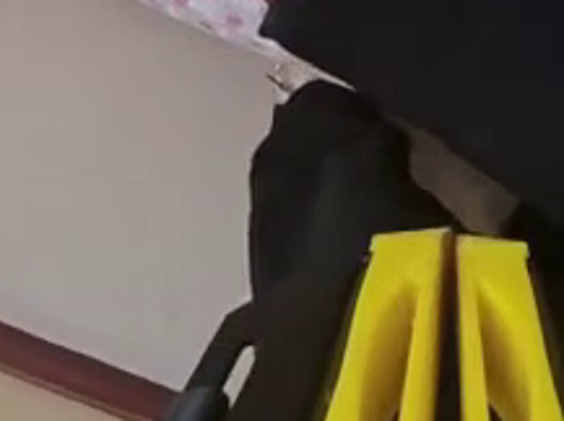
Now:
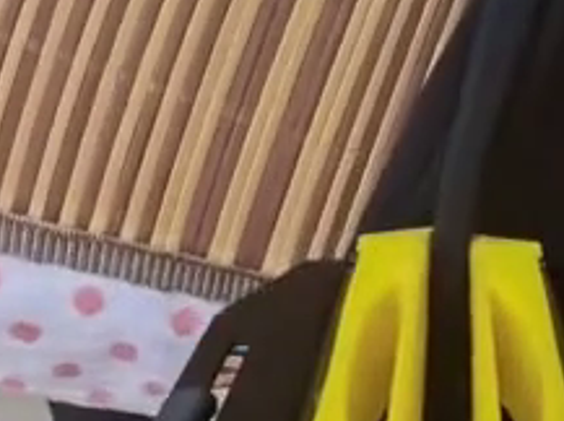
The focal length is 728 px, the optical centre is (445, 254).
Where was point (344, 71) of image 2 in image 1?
out of view
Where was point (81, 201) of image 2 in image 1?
out of view
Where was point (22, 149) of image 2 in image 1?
out of view
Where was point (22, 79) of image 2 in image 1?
out of view
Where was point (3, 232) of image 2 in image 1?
out of view
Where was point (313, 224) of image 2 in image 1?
out of view
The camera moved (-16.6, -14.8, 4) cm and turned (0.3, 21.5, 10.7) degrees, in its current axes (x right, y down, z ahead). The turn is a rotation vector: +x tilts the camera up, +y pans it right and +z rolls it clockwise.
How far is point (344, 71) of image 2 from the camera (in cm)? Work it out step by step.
Same point in image 1: out of view, so can't triangulate
Depth by eye: about 22.5 cm
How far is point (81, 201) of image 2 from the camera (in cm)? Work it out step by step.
Same point in image 1: out of view, so can't triangulate
Depth by eye: about 19.8 cm
